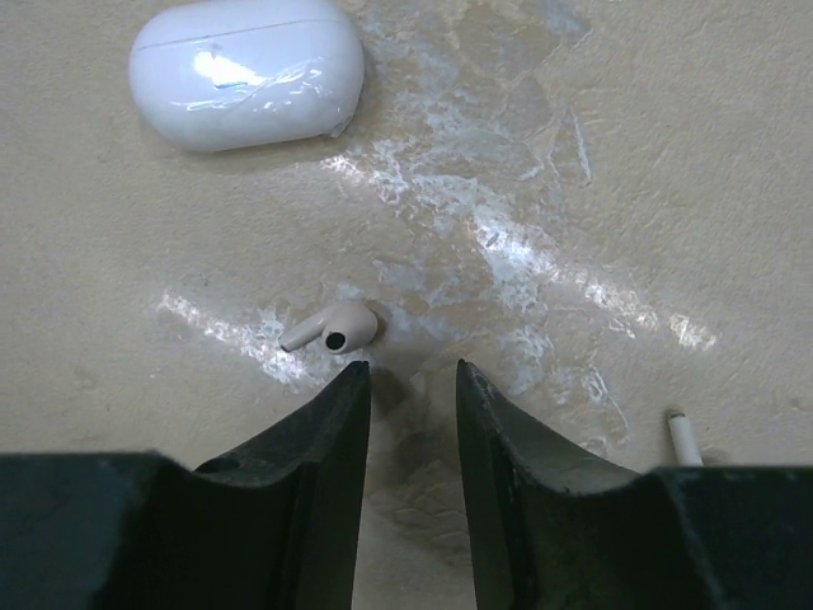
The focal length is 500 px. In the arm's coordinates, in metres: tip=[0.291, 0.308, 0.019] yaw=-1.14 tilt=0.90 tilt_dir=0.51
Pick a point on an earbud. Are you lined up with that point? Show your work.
Earbud: pixel (346, 324)
Where the gripper would land if lowered straight down: (414, 370)
Error right in the picture: about -0.018 m
Error up in the picture: about 0.014 m
Picture right, in the arm's axes = (cos(yaw), sin(yaw)) = (cos(-1.14), sin(-1.14)) = (0.418, -0.909)
Picture up, in the arm's axes = (-sin(yaw), cos(yaw)) = (0.909, 0.418)
Move = error right * picture right + error up * picture up = -0.018 * (0.418, -0.909) + 0.014 * (0.909, 0.418) = (0.005, 0.022) m
New position = tip + move = (0.291, 0.308) + (0.005, 0.022) = (0.296, 0.330) m
Length of the move = sqrt(0.005^2 + 0.022^2) = 0.023 m
Lined up (within 0.02 m)? 0.023 >= 0.02, so no
